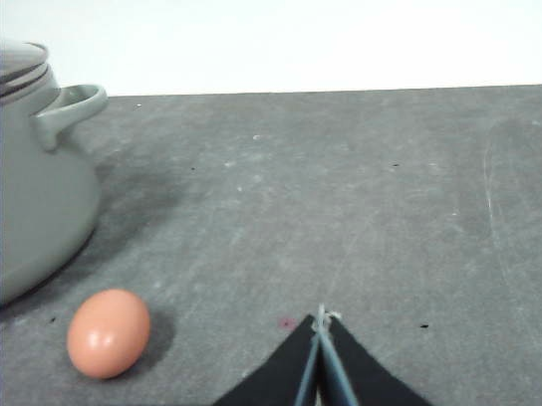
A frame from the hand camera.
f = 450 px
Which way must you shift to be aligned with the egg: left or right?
left
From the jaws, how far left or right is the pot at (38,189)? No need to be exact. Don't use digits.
nineteen centimetres left
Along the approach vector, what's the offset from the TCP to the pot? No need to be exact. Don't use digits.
seventeen centimetres
